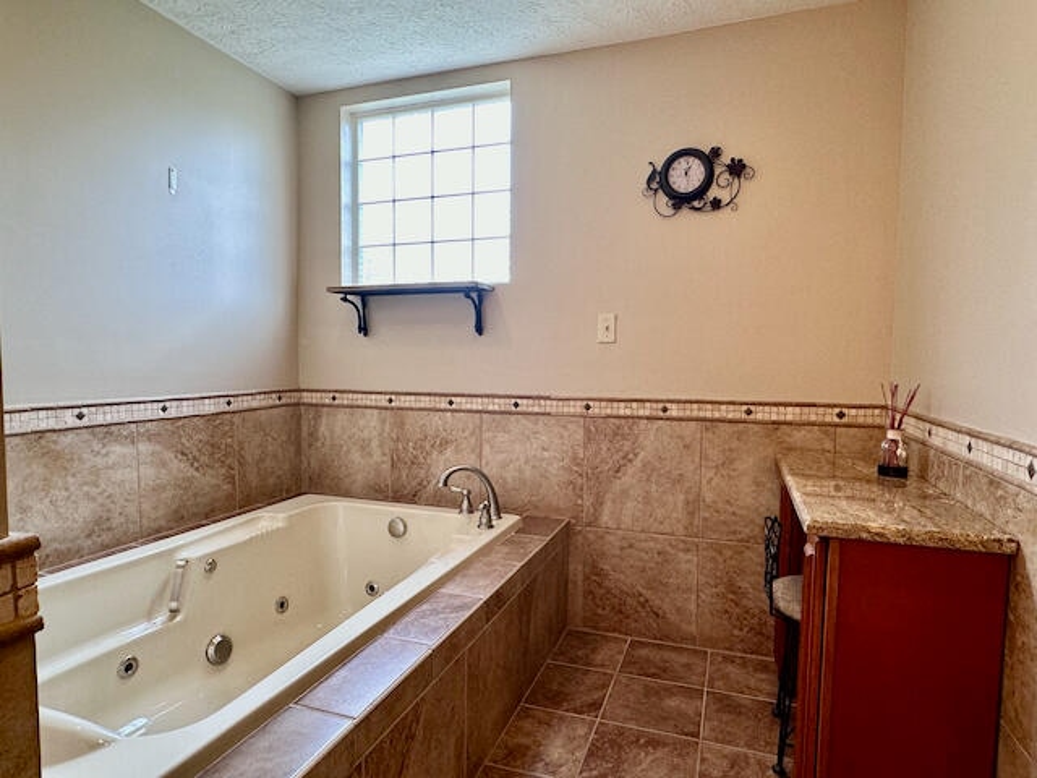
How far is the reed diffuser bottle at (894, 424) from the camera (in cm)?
163.3
